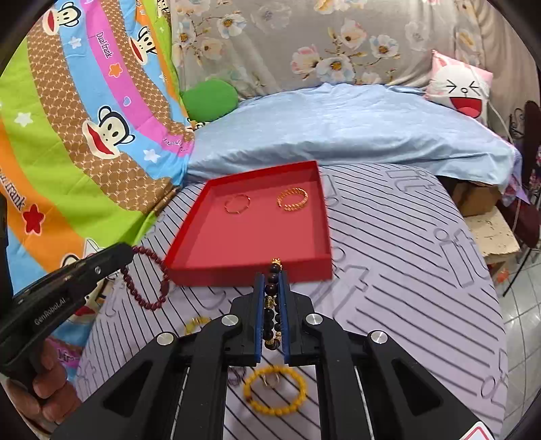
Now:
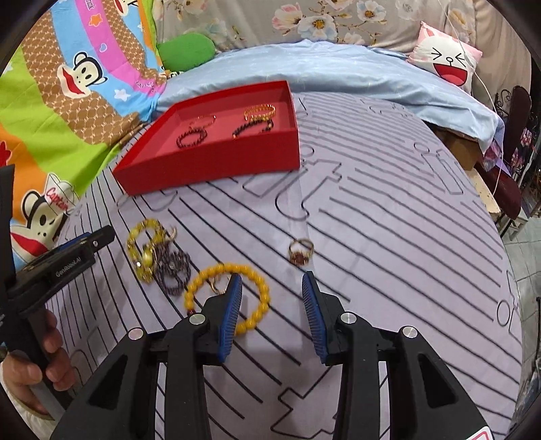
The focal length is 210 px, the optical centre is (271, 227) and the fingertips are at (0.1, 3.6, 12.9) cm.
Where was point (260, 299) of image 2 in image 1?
[300, 392]
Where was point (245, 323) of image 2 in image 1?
[289, 407]
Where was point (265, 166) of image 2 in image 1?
[303, 278]
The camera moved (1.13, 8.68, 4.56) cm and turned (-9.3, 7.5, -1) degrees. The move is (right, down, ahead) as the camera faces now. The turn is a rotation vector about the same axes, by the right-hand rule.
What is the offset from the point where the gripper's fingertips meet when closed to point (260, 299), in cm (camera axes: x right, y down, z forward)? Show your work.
Match in image 1: (300, 392)
Lens distortion: too large to triangulate
Estimated depth ≈ 14.6 cm
Right of the camera ≈ -0.9 cm
Down from the camera ≈ 5.2 cm
Offset = (right, down, depth) − fingertips = (-0.9, 5.2, 14.6) − (0.1, 3.6, 12.9) = (-1.0, 1.6, 1.7) cm
Between the fingers? no
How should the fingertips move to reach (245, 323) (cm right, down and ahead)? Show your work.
Match in image 1: (289, 407)
Lens distortion: too large to triangulate
Estimated depth ≈ 13.6 cm
Right of the camera ≈ -1.8 cm
Down from the camera ≈ 6.7 cm
Offset = (right, down, depth) − fingertips = (-1.8, 6.7, 13.6) − (0.1, 3.6, 12.9) = (-1.9, 3.1, 0.7) cm
Between the fingers? no
